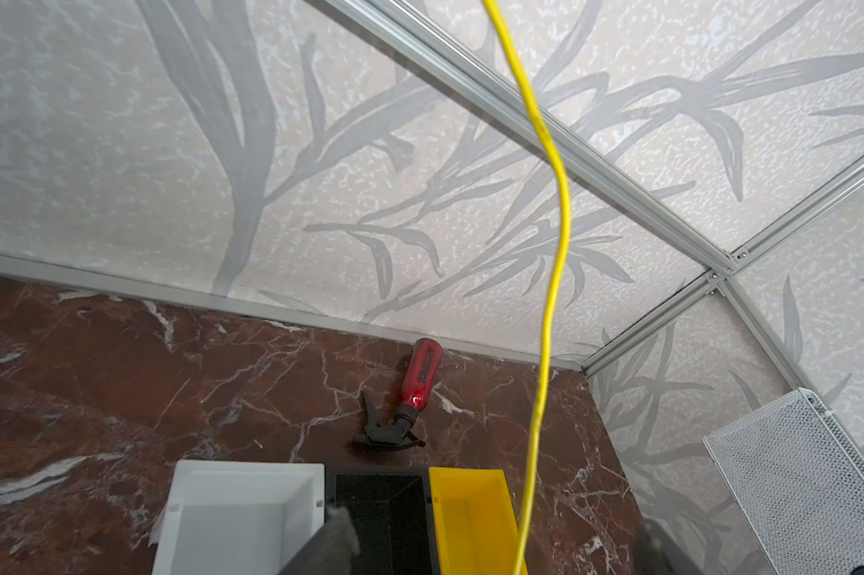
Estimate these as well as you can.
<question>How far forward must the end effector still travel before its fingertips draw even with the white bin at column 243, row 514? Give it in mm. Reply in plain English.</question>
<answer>Around 222 mm to go.</answer>
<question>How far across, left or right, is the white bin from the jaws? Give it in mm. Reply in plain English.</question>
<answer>About 240 mm left, I think.</answer>
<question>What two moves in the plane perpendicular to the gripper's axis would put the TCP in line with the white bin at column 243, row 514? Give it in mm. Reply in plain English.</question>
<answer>Move the gripper 240 mm left and 268 mm down.</answer>
